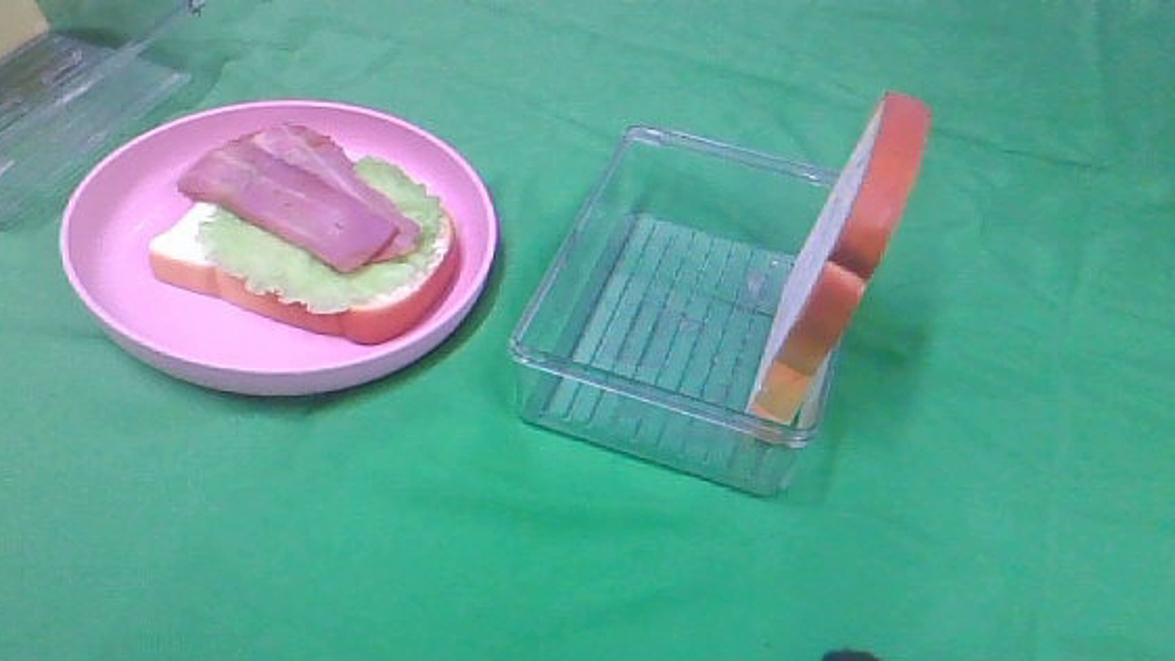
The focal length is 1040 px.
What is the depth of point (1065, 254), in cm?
57.8
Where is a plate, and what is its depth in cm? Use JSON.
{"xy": [201, 339], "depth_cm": 48.9}
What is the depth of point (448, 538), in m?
0.426
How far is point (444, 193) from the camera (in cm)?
54.6
